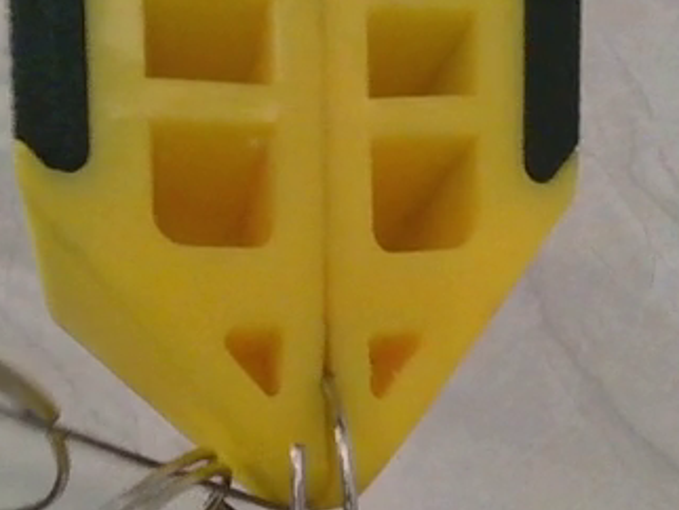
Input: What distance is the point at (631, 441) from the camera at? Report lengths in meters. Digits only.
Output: 0.375
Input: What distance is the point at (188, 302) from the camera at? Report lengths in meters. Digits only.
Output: 0.068
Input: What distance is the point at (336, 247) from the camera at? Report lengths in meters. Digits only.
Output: 0.071
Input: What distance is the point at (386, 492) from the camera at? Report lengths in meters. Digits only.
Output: 0.342
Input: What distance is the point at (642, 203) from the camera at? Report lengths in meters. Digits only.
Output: 0.476
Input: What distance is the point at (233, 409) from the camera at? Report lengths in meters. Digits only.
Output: 0.069
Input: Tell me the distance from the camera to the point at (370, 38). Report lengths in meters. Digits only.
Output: 0.075
